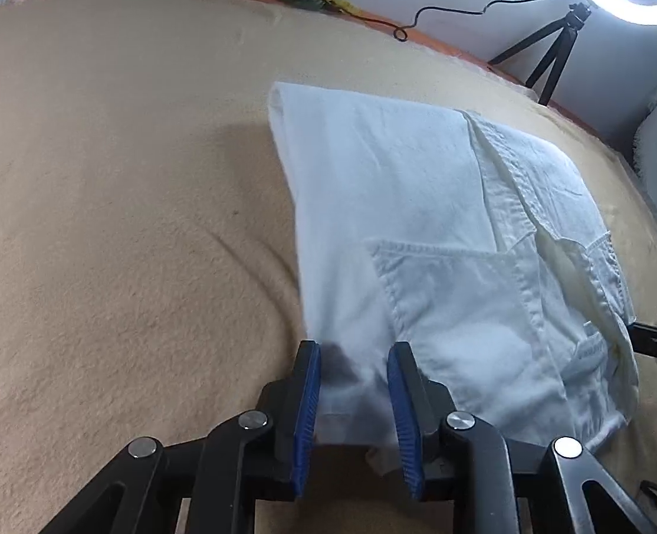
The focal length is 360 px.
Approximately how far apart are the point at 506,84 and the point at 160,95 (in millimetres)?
484

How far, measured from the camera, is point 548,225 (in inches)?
7.29

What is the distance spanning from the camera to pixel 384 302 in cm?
13.0

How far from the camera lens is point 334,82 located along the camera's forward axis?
9.95 inches

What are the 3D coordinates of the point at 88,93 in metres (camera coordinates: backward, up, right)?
(-0.165, 0.103, -0.147)

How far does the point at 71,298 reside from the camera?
0.380ft

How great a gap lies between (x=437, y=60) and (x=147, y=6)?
1.090ft

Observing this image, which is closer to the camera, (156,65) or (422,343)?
(422,343)

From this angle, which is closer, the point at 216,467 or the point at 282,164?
the point at 216,467

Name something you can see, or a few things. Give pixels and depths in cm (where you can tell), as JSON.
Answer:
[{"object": "black cable", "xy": [465, 10]}, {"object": "white shorts", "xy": [435, 249], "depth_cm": 14.9}]

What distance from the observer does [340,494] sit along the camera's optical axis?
0.12 m

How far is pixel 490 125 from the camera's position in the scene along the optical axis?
22.3cm

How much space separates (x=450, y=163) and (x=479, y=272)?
2.71 inches

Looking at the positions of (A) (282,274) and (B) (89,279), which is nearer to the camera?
(B) (89,279)

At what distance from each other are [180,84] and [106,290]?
0.14 m

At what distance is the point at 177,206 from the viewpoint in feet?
0.50

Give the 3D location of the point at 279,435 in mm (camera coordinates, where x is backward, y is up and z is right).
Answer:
(-75, -38, -11)

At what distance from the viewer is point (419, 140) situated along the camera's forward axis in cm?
18.7
